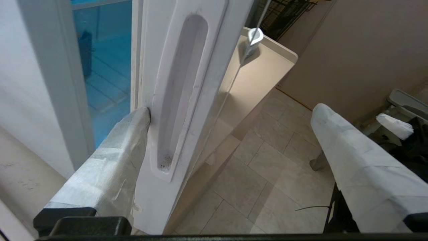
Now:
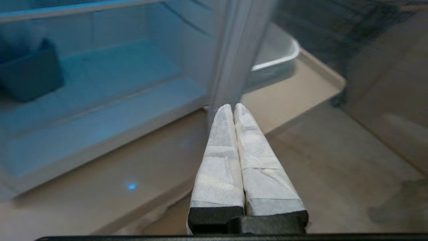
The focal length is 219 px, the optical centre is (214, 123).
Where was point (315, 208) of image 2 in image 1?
[274, 172]
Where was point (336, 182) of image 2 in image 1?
[283, 146]
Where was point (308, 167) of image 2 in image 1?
[260, 139]
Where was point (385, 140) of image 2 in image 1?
[310, 105]
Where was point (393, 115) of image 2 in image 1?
[313, 84]
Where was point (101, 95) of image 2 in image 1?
[115, 87]
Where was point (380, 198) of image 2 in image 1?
[316, 151]
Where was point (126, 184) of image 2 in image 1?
hidden
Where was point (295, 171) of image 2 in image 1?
[251, 145]
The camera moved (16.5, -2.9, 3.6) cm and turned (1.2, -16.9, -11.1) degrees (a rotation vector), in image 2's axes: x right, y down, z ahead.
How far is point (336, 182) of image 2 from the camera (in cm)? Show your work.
Match in image 1: (283, 146)
Lens distortion: small
Corrected for the turn = (283, 146) rotated by (-1.2, 16.9, 11.1) degrees = (356, 176)
Shift in x = 356 - 336 = 20 px
Pixels from centre = 356 - 214 = 142 px
Depth = (focal length × move right - pixels from centre × move ahead) / shift = (219 × 16.5 - 142 × 3.6) / 20 = (3613.5 - 511.2) / 20 = 3102.3 / 20 = 155.1 cm
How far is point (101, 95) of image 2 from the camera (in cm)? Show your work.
Match in image 1: (115, 87)
Lens distortion: small
Corrected for the turn = (115, 87) rotated by (-1.2, 16.9, 11.1) degrees = (193, 83)
Shift in x = 193 - 101 = 92 px
Pixels from centre = 193 - 214 = -21 px
Depth = (focal length × move right - pixels from centre × move ahead) / shift = (219 × 16.5 - (-21) × 3.6) / 92 = (3613.5 - (-75.6)) / 92 = 3689.1 / 92 = 40.1 cm
